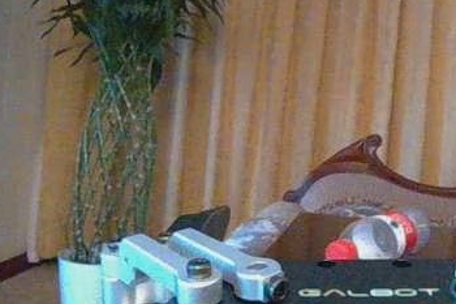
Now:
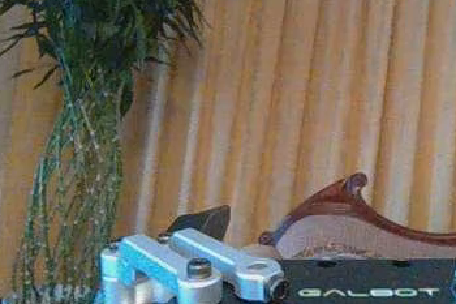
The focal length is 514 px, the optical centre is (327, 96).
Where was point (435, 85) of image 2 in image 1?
[443, 51]
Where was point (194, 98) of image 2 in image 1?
[216, 70]
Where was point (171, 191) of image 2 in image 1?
[199, 156]
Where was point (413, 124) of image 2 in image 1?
[423, 88]
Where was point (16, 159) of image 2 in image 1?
[53, 132]
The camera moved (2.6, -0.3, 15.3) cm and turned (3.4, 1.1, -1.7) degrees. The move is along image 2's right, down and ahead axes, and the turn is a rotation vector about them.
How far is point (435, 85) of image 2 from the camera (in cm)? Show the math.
Match in image 1: (443, 51)
Lens distortion: small
Corrected for the turn = (443, 51) rotated by (-3.4, -1.1, 1.7) degrees = (433, 85)
Parallax in x = 433 - 435 = -2 px, too small to triangulate
Estimated depth ≈ 242.2 cm
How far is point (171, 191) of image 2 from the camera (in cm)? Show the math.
Match in image 1: (199, 156)
Lens distortion: small
Corrected for the turn = (199, 156) rotated by (-3.4, -1.1, 1.7) degrees = (185, 184)
Parallax in x = 185 - 171 = 14 px
Pixels from centre = 185 - 327 = -142 px
Depth = (focal length × move right - pixels from centre × move ahead) / parallax = (514 × 2.6 - (-142) × 15.3) / 14 = (1336.4 - (-2172.6)) / 14 = 3509 / 14 = 250.6 cm
